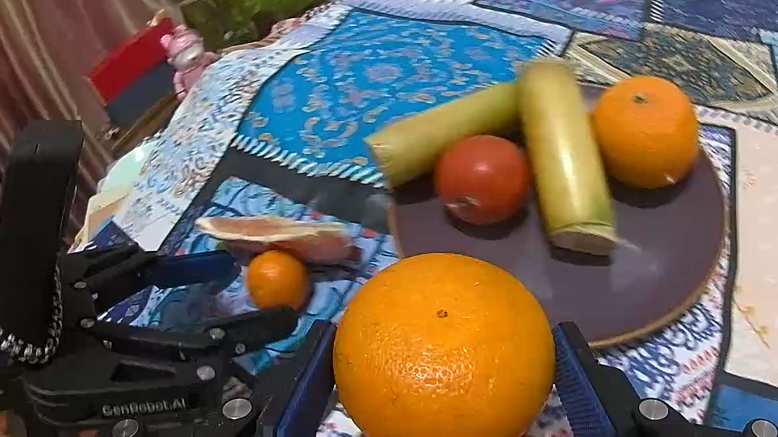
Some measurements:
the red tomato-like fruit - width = 0.051 meters.
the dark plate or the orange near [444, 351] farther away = The dark plate.
